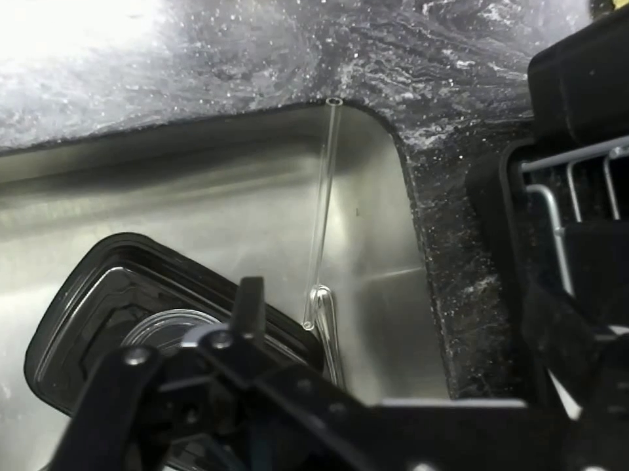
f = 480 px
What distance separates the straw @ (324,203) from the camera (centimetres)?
roughly 41.7 centimetres
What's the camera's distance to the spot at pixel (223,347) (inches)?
roughly 4.4 inches
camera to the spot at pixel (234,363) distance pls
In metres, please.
roughly 0.107 metres
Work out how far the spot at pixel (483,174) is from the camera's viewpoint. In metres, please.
roughly 0.278 metres
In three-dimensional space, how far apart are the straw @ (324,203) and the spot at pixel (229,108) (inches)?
roughly 6.5 inches
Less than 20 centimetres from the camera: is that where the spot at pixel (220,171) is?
nope
